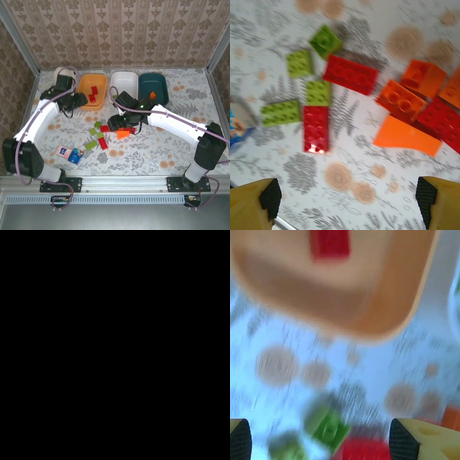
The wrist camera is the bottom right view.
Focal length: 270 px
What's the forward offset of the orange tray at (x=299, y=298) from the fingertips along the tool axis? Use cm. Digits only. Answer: 17.5
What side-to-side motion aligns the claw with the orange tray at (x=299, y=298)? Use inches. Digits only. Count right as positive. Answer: -0.7
